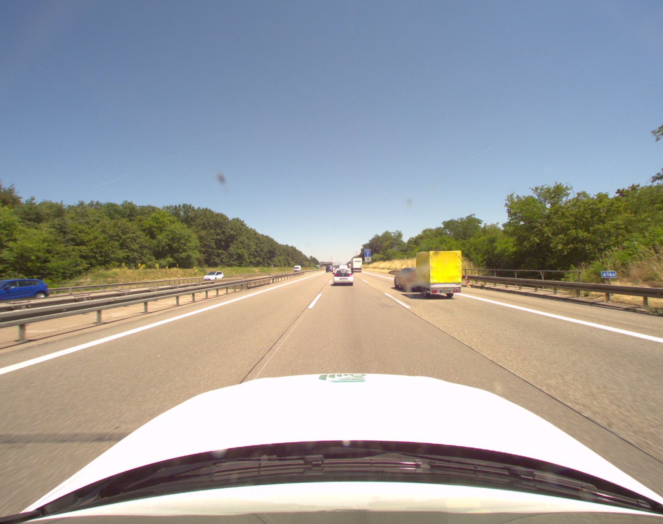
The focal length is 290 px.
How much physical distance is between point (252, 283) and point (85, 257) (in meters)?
50.6

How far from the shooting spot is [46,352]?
5.61m

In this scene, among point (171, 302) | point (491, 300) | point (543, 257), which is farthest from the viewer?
point (543, 257)

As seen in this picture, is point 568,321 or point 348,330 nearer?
point 348,330

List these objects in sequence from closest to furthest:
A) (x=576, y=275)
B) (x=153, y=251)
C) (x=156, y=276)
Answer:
(x=576, y=275)
(x=156, y=276)
(x=153, y=251)

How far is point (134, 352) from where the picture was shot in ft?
17.9

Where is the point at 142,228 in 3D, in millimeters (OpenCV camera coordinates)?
(-45364, -7916, 71319)

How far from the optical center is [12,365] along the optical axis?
15.6 ft

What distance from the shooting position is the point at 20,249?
40521 millimetres

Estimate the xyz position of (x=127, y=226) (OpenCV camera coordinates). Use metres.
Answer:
(-39.92, -6.90, 58.23)

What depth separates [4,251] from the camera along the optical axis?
4098 centimetres

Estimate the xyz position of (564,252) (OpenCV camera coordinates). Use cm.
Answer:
(2353, -92, 2874)

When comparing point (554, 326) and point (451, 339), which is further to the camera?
point (554, 326)

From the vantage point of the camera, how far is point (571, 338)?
5891 mm

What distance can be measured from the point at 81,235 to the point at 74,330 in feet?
185

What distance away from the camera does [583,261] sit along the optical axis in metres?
27.9

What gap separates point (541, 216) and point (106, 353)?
35941 millimetres

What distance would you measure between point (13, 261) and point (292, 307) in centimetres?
5134

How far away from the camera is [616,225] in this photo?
25.2 meters

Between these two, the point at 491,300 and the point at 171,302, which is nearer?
the point at 491,300

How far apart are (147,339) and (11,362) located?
195 cm

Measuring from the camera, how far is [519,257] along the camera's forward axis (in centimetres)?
3323

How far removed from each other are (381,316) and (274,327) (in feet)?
10.9
